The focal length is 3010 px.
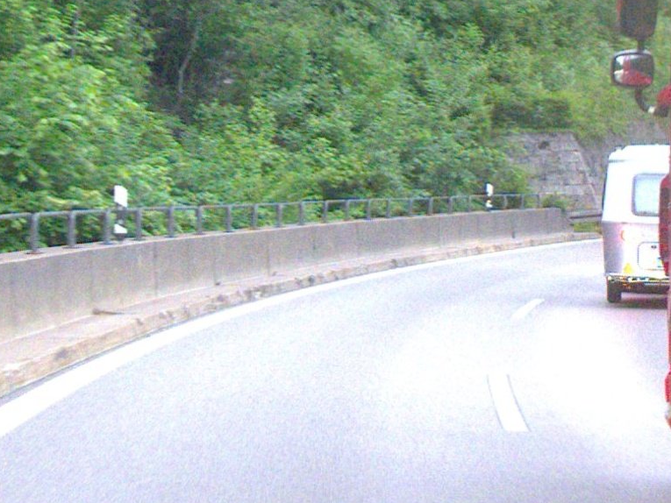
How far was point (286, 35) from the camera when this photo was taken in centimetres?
7891

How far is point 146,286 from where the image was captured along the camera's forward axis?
111 ft

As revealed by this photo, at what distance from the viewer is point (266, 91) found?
79.5 meters

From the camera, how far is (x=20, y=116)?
5769 cm

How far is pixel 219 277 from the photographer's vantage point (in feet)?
131

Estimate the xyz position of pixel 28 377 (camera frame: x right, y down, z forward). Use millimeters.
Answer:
(-2236, 911, 21806)

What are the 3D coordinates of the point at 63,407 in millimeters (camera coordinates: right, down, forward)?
(-1878, 1068, 20696)

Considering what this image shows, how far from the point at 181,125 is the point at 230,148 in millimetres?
2372

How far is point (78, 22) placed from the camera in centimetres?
6358

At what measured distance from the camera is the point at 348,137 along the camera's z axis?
2765 inches

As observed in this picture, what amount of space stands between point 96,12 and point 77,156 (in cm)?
677

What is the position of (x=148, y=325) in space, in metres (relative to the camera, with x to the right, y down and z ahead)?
(-1.81, 0.71, 29.18)

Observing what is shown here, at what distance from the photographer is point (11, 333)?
25.4 m

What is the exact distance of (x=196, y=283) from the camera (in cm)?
3813
